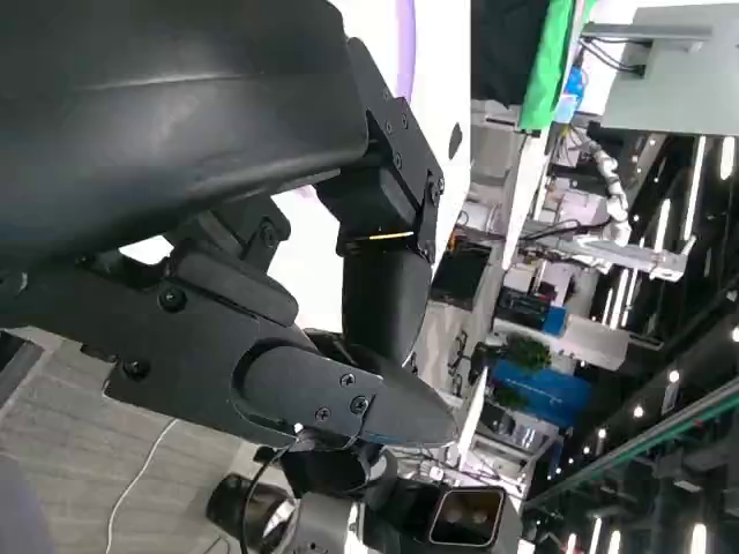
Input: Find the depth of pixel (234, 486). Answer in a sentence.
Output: It's 1.71 m away.
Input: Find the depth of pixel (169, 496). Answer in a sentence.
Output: It's 1.46 m away.
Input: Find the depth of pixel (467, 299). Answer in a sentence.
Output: It's 2.91 m away.
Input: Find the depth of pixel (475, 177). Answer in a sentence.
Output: It's 1.43 m away.
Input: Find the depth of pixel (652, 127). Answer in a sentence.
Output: It's 1.26 m away.
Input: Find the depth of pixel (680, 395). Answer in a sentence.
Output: It's 3.96 m away.
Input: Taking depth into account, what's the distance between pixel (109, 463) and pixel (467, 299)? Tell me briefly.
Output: Straight line: 2.17 m.
